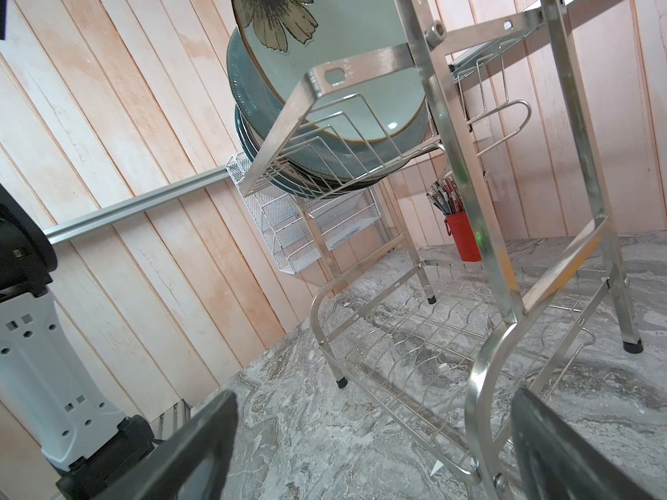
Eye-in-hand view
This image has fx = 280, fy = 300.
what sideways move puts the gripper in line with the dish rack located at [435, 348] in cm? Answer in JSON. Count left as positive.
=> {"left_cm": -10.3}
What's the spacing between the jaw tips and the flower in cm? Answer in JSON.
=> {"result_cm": 30.9}
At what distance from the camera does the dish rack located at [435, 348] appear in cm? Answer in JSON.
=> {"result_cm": 44.4}
